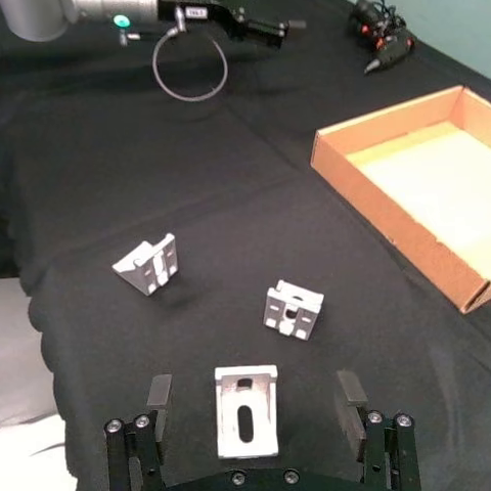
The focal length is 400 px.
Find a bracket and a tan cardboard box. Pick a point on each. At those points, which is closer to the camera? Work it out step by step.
Bracket: at (146, 268), depth: about 28.1 cm
Tan cardboard box: at (442, 169), depth: about 41.2 cm
Comparison: 28.1 < 41.2
Closer to the camera: bracket
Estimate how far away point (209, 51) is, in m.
0.564
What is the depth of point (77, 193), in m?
0.380
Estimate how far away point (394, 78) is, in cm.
53.6
